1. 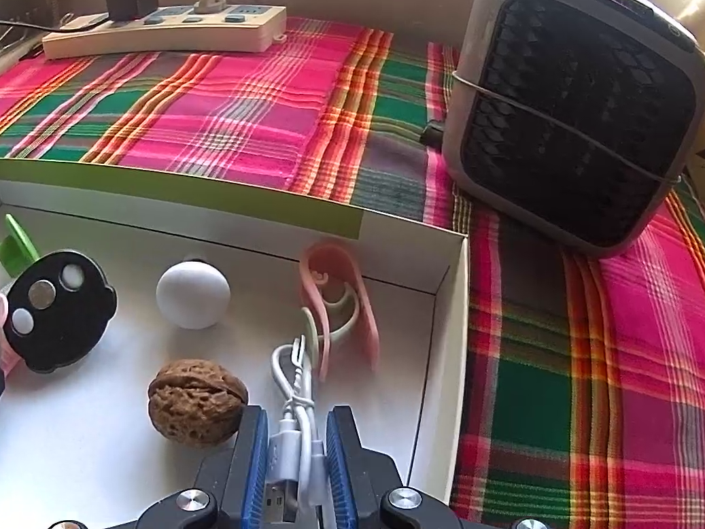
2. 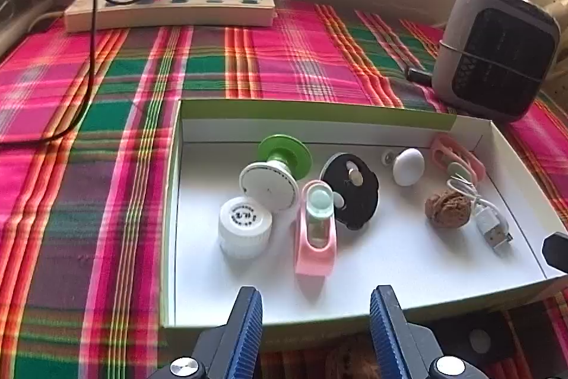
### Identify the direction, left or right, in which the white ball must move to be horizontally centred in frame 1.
right

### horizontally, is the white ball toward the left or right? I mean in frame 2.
right

